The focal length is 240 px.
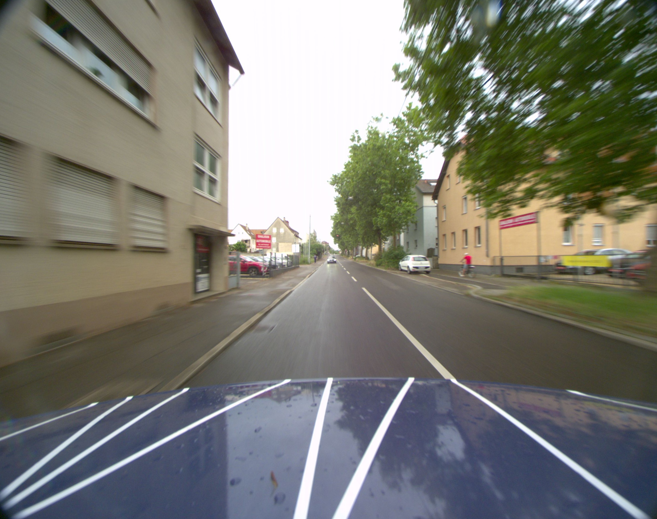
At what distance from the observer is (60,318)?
3925 mm

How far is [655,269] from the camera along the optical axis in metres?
4.68

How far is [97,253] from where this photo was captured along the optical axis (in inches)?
177

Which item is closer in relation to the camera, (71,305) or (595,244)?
(71,305)

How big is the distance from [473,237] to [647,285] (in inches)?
632

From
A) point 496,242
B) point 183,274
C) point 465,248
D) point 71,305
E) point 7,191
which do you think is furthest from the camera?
point 465,248

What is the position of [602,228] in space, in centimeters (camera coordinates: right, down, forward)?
(2001, -225, 1726)

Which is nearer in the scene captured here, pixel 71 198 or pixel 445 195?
pixel 71 198

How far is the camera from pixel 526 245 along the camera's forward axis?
17.3m

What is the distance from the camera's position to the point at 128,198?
5.27 metres

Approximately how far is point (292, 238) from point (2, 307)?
216 ft

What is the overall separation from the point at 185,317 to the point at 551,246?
22951 mm

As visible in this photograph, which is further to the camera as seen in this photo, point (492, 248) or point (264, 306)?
point (492, 248)

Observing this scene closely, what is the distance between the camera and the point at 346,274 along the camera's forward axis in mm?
20097

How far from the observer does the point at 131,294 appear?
5.31 metres

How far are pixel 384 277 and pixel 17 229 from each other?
16.0m

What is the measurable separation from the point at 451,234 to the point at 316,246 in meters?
49.5

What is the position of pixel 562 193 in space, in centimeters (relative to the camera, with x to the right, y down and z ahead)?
(634, -179, 641)

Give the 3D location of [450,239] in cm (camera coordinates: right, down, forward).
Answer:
(1207, -197, 2354)

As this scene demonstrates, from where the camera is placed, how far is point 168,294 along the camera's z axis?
6468mm

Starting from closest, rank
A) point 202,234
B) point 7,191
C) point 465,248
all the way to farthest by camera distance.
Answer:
1. point 7,191
2. point 202,234
3. point 465,248

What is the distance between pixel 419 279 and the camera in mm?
15751

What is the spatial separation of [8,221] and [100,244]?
1276 mm
